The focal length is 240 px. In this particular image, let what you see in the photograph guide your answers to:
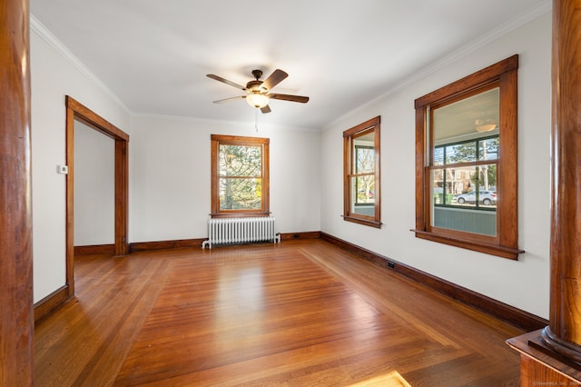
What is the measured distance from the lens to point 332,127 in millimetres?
5602

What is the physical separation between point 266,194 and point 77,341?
160 inches

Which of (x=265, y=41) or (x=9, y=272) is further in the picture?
(x=265, y=41)

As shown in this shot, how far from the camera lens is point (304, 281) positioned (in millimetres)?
3256

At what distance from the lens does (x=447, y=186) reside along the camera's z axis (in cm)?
298

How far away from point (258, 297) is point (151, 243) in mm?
3245

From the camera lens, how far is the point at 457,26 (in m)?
2.28

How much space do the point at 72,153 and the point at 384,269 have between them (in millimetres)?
4381

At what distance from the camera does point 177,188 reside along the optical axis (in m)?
5.08

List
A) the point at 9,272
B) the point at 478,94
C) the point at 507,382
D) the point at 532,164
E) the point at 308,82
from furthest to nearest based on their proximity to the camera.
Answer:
the point at 308,82 → the point at 478,94 → the point at 532,164 → the point at 507,382 → the point at 9,272

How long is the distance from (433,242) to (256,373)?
252cm

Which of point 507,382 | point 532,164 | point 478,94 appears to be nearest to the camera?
point 507,382

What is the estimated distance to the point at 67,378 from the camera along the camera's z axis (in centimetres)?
158

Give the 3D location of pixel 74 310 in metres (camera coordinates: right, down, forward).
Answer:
(-2.20, 1.19, 2.49)

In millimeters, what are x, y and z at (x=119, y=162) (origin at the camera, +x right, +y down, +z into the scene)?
(-3163, -579, 4527)

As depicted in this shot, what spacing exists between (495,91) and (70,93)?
4.62m

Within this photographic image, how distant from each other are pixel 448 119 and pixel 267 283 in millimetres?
3043

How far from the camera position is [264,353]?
1818 mm

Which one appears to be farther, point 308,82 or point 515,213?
point 308,82

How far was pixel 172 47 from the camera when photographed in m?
2.61

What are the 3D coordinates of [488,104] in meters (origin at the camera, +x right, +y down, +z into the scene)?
(2.06, -0.92, 2.55)

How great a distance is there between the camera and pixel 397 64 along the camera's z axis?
297cm

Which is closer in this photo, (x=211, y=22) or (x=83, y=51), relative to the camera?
(x=211, y=22)
